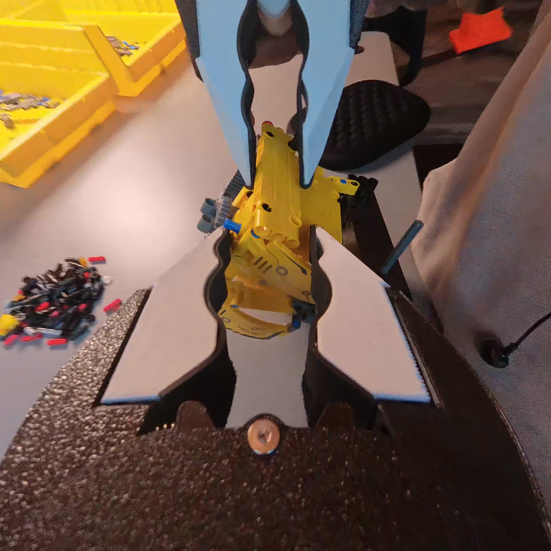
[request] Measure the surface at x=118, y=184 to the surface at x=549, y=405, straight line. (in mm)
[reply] 421 mm
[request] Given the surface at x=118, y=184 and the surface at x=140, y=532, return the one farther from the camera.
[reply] the surface at x=118, y=184
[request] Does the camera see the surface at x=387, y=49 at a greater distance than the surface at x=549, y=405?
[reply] yes
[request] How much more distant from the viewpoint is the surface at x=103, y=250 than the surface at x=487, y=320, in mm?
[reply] 115 mm
